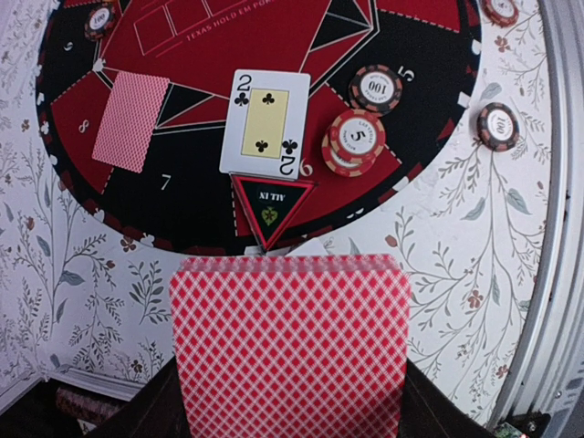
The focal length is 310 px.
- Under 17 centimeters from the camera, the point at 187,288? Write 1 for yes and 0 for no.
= 1
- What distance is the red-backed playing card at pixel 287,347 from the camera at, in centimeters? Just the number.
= 7.4
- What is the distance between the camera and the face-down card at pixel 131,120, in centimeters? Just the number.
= 24.8
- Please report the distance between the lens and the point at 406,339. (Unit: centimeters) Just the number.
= 7.2
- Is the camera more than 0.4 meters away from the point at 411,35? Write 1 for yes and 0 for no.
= 0
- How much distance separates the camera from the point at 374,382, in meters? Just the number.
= 0.073
